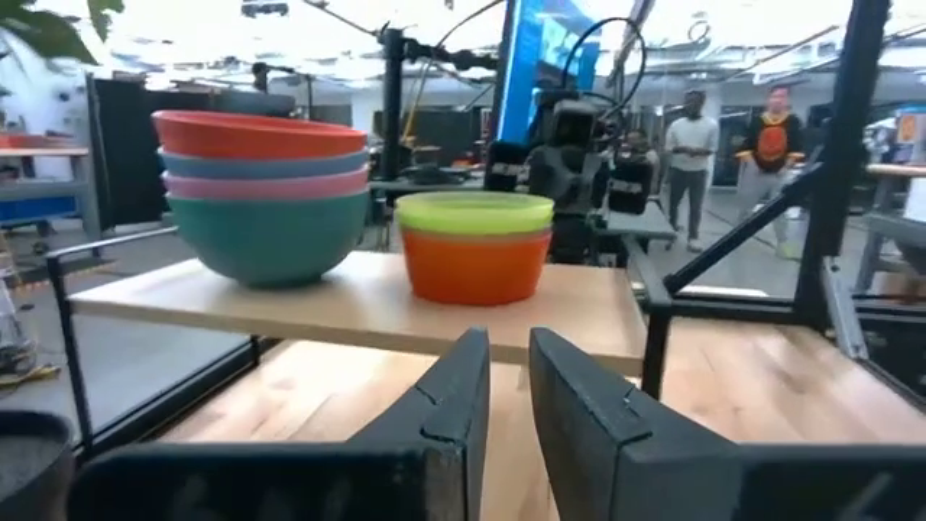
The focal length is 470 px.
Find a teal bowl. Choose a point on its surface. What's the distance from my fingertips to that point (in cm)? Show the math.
Where the fingertips would meet: at (510, 347), depth ≈ 11.0 cm
Teal bowl: at (268, 243), depth ≈ 32.8 cm
Forward = object depth − fingertip depth = 32.8 − 11.0 = 21.8 cm
Right of the fingertips ≈ -14.9 cm
Down from the fingertips ≈ -3.4 cm
Total distance = √(forward² + right² + down²) = √(21.8² + (-14.9)² + (-3.4)²) = 26.6 cm
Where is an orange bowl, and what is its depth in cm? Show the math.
Location: (470, 269)
Opposite edges: (407, 265), (542, 268)
Span in the image = √((542 − 407)² + (268 − 265)²) = 135 px
Actual span ≈ 9.8 cm
Depth = focal length × actual span / span in the image = 470 × 9.8 / 135 = 34.1 cm
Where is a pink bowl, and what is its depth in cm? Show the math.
Location: (336, 185)
Opposite edges: (167, 187), (365, 183)
Span in the image = √((365 − 167)² + (187 − 183)²) = 198 px
Actual span ≈ 13.5 cm
Depth = focal length × actual span / span in the image = 470 × 13.5 / 198 = 32.0 cm
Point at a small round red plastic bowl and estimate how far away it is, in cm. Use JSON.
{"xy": [204, 135], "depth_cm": 29.3}
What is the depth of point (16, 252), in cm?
412.5
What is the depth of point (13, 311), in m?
2.74
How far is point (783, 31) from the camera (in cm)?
311.0
